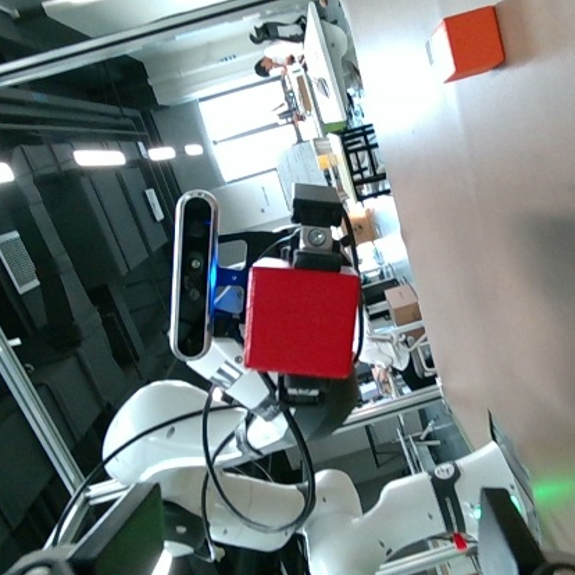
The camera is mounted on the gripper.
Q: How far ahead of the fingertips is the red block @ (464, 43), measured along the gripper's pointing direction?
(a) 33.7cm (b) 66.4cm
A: a
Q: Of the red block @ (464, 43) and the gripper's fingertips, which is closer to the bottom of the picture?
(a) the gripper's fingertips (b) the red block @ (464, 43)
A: a
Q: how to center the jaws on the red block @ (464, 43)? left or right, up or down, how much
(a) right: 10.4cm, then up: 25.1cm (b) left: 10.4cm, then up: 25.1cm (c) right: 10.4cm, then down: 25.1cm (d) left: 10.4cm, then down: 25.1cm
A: a
